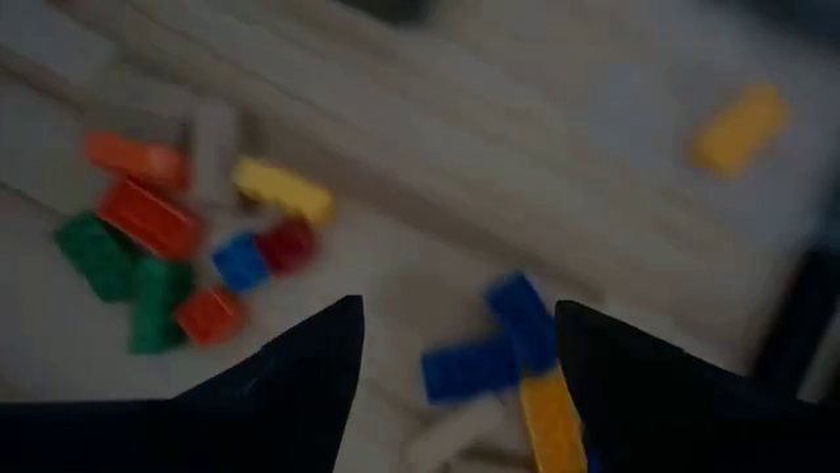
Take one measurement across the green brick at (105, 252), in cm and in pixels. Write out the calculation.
Actual size ≈ 3.7 cm
Endpoints: (80, 273), (123, 238)
Size in pixels = sqrt((123 - 80)^2 + (273 - 238)^2) = 55 px
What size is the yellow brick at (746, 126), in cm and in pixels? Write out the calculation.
Actual size ≈ 6.6 cm
Endpoints: (706, 167), (777, 96)
Size in pixels = sqrt((777 - 706)^2 + (167 - 96)^2) = 100 px
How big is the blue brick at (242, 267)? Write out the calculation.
Actual size ≈ 3.5 cm
Endpoints: (230, 242), (252, 286)
Size in pixels = sqrt((252 - 230)^2 + (286 - 242)^2) = 49 px
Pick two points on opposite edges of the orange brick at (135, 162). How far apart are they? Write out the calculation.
Actual size ≈ 2.5 cm
Endpoints: (132, 176), (142, 142)
Size in pixels = sqrt((142 - 132)^2 + (176 - 142)^2) = 35 px
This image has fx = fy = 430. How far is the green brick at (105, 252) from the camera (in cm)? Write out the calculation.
Distance from the camera = focal length * actual size / size in pixels = 430 * 3.7 / 55 = 28.9 cm
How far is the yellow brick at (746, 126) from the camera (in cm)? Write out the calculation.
Distance from the camera = focal length * actual size / size in pixels = 430 * 6.6 / 100 = 28.4 cm
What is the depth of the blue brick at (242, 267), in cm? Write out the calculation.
Distance from the camera = focal length * actual size / size in pixels = 430 * 3.5 / 49 = 30.7 cm
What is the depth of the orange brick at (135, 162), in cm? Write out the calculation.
Distance from the camera = focal length * actual size / size in pixels = 430 * 2.5 / 35 = 30.7 cm
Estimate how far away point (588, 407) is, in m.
0.089
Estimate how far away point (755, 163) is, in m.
0.317
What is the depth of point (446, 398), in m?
0.291
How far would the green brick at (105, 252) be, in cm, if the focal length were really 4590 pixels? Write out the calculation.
Distance from the camera = focal length * actual size / size in pixels = 4590 * 3.7 / 55 = 308.8 cm
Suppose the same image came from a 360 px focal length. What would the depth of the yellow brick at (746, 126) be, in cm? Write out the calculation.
Distance from the camera = focal length * actual size / size in pixels = 360 * 6.6 / 100 = 23.8 cm
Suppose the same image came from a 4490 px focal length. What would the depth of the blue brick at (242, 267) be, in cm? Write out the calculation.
Distance from the camera = focal length * actual size / size in pixels = 4490 * 3.5 / 49 = 320.7 cm
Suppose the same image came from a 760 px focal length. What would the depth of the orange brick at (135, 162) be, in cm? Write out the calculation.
Distance from the camera = focal length * actual size / size in pixels = 760 * 2.5 / 35 = 54.3 cm
